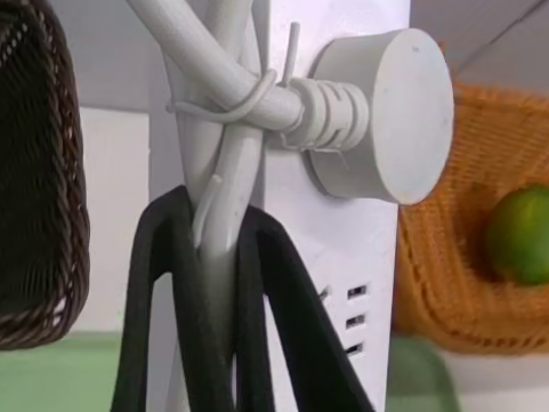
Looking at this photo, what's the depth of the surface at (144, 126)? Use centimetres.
Approx. 52.0 cm
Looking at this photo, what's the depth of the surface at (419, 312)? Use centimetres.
Approx. 44.6 cm
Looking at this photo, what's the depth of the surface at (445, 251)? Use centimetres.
Approx. 58.9 cm
